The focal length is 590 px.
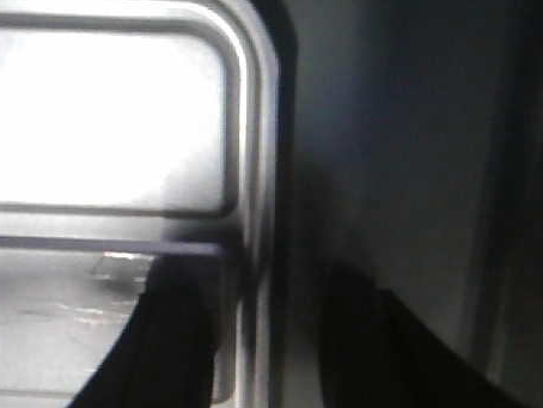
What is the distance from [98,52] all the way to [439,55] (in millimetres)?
61

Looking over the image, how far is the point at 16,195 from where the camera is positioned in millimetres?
113

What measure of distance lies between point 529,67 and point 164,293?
3.05 inches

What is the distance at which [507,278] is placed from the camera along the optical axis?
11.9 cm

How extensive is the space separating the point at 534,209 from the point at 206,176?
6.2cm

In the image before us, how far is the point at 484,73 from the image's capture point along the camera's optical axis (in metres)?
0.11

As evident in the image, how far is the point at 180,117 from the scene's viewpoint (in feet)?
0.35

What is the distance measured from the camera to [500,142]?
114 millimetres

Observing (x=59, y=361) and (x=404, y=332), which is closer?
(x=404, y=332)

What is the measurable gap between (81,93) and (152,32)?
0.02m

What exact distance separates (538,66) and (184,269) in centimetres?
7.5

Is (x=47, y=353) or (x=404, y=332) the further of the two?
(x=47, y=353)

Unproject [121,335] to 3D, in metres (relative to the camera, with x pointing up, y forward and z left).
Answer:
(-0.019, 0.087, 0.022)

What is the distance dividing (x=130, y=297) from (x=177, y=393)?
17mm

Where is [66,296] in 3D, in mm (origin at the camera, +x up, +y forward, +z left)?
(-18, 119, 41)

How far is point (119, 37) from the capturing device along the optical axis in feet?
0.34

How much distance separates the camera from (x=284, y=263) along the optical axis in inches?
4.69

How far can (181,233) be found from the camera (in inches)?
4.52

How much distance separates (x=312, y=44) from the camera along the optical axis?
105 millimetres

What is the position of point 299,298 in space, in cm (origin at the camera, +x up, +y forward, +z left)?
(-1.9, 12.2, -0.6)
